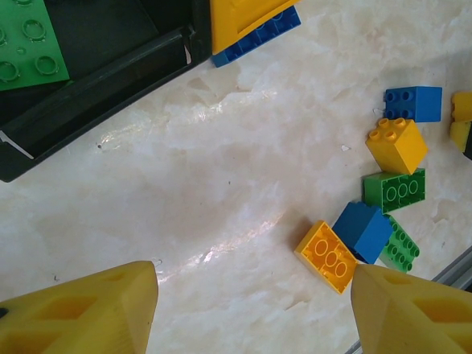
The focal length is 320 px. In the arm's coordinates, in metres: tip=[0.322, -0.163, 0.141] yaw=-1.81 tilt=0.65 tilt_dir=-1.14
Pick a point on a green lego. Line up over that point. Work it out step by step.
Green lego: pixel (28, 33)
Going straight down, the gripper lands at: (152, 204)
Offset right in the image ~ -0.061 m
Offset up in the image ~ 0.091 m
Image right, in the arm's axes = (cos(yaw), sin(yaw)) = (cos(-1.81), sin(-1.81)) = (-0.237, -0.972)
Image up, in the arm's axes = (-sin(yaw), cos(yaw)) = (0.972, -0.237)
Move = offset right * image right + offset up * image up = -0.061 * (-0.237, -0.972) + 0.091 * (0.972, -0.237) = (0.103, 0.038) m
Target = tip + move = (0.322, -0.163) + (0.103, 0.038) = (0.425, -0.125) m
Length of the move = sqrt(0.103**2 + 0.038**2) = 0.110 m
Lined up before moving (within 0.02 m)? 0.110 >= 0.02, so no
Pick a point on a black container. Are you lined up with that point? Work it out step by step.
Black container: pixel (97, 100)
Going straight down, the gripper lands at: (152, 204)
Offset right in the image ~ -0.034 m
Offset up in the image ~ 0.060 m
Image right, in the arm's axes = (cos(yaw), sin(yaw)) = (cos(-1.81), sin(-1.81)) = (-0.237, -0.972)
Image up, in the arm's axes = (-sin(yaw), cos(yaw)) = (0.972, -0.237)
Move = offset right * image right + offset up * image up = -0.034 * (-0.237, -0.972) + 0.060 * (0.972, -0.237) = (0.066, 0.019) m
Target = tip + move = (0.322, -0.163) + (0.066, 0.019) = (0.388, -0.144) m
Length of the move = sqrt(0.066**2 + 0.019**2) = 0.069 m
Lined up (within 0.02 m)? 0.069 >= 0.02, so no
